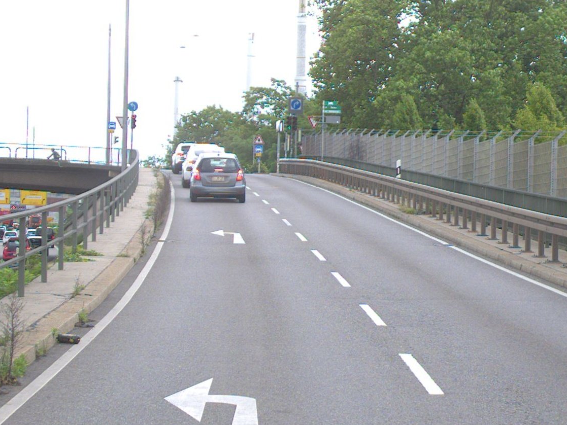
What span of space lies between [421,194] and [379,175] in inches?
391

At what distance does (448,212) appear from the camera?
45.7 meters

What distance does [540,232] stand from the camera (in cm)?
3614

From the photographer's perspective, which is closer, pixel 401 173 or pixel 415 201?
pixel 415 201

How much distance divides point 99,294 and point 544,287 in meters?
7.47

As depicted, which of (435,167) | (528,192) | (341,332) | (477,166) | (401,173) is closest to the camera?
(341,332)

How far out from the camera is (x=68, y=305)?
19.6 meters

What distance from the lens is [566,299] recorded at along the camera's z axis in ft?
77.9

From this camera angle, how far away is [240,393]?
517 inches

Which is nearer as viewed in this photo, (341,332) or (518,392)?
(518,392)

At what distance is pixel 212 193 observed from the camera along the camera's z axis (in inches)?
2204

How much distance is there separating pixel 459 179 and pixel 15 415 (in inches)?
1471

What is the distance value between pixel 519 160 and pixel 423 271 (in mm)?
12466

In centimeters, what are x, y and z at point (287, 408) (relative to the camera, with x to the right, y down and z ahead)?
(3, 138, 1228)

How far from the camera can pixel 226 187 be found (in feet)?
182

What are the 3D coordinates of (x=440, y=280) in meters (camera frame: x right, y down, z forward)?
(2.41, 1.04, 26.63)

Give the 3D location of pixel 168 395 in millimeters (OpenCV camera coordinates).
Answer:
(-861, 1363, 13064)

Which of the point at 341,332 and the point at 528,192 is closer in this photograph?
the point at 341,332

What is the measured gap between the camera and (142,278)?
85.5 ft

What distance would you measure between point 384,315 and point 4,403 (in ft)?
29.0

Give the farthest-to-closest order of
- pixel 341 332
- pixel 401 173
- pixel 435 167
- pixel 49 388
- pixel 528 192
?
pixel 401 173 → pixel 435 167 → pixel 528 192 → pixel 341 332 → pixel 49 388

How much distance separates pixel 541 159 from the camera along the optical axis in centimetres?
3782

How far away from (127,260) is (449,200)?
62.4 feet
